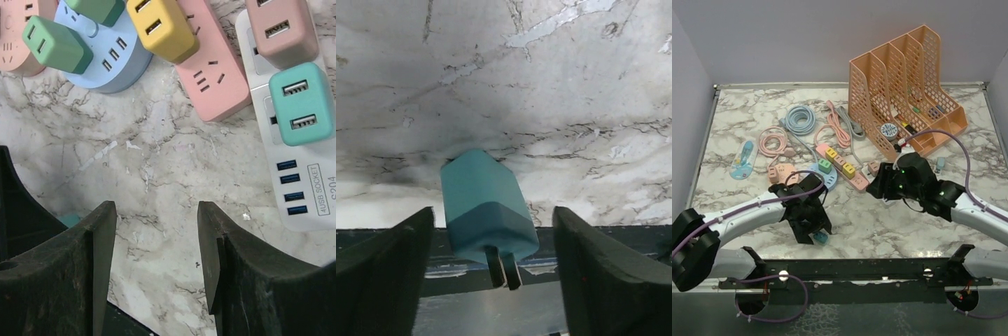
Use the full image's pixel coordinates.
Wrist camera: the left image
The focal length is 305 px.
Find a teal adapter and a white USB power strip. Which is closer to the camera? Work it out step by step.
Teal adapter: at (301, 103), depth ~ 15.3 cm
White USB power strip: at (311, 168), depth ~ 19.6 cm
Comparison: 15.3 < 19.6
Closer: teal adapter
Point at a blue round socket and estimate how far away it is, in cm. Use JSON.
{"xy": [104, 59], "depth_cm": 27.5}
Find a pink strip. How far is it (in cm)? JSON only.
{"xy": [208, 59], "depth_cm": 22.7}
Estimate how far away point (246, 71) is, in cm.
21.2
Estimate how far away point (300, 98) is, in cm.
15.3
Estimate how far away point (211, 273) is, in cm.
10.7
